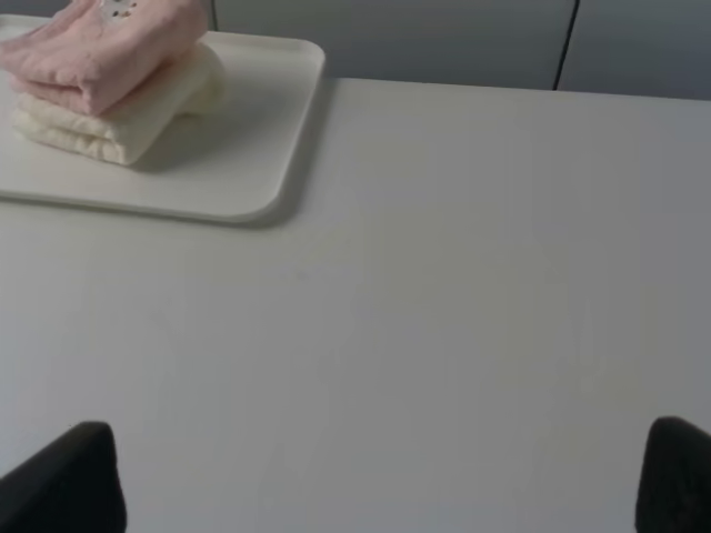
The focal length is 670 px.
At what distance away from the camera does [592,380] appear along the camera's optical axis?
1.427 ft

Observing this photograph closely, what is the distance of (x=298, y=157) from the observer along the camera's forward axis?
0.585 meters

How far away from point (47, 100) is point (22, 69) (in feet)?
0.093

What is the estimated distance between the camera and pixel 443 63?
733 mm

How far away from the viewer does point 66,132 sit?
562mm

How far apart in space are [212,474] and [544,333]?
23.6cm

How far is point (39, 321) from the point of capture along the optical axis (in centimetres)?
46.1

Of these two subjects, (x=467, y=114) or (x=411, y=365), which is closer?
(x=411, y=365)

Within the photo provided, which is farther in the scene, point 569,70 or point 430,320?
point 569,70

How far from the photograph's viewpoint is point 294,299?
47.6 cm

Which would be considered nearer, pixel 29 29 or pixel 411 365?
pixel 411 365

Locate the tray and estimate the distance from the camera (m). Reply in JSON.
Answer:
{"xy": [257, 146], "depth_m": 0.592}

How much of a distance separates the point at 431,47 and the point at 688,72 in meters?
0.266

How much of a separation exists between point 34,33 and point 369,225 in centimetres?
32.3

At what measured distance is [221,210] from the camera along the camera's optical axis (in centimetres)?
53.6

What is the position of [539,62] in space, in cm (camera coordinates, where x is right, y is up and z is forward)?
(19.6, 22.2, 71.5)

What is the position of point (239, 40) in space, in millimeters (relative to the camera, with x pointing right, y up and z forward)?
(-117, 238, 692)

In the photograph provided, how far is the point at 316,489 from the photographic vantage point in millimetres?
383
